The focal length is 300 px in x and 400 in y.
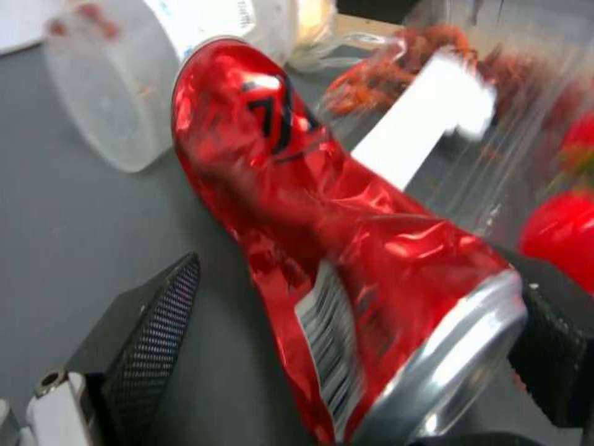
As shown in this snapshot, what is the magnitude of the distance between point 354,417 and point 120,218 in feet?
0.389

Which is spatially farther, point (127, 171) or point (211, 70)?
point (127, 171)

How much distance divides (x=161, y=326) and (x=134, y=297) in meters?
0.010

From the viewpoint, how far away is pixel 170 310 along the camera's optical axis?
0.092m

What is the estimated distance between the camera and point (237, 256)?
0.125 meters

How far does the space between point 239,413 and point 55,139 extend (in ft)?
0.524

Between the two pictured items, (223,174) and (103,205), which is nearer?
(223,174)

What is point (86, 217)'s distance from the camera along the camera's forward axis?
13.1cm

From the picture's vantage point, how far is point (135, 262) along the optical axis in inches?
4.67

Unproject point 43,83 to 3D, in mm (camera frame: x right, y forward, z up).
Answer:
(-172, 205, 74)

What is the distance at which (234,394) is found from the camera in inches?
3.61

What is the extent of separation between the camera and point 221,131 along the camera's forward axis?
10.2 cm

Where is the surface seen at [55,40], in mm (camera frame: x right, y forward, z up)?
(-105, 131, 61)

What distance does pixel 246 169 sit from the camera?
0.317 feet

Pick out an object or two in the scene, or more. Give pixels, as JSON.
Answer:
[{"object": "red can", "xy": [347, 247]}]

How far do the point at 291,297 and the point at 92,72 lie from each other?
11.8 centimetres

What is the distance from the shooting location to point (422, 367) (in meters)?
0.056

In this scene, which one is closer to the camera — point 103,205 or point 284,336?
point 284,336
